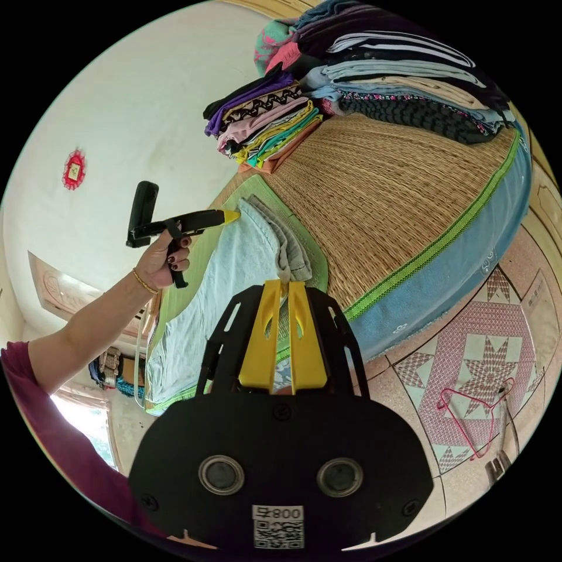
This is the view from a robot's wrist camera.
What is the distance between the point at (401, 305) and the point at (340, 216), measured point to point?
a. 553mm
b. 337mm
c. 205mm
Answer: c
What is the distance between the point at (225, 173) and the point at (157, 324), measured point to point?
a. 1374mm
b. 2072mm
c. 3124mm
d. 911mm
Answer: a
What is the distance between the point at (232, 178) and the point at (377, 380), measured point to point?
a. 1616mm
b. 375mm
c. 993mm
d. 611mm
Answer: a
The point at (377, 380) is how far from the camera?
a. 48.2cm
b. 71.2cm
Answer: b
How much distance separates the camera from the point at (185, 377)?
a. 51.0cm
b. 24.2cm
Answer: a
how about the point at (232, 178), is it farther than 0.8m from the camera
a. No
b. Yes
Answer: b
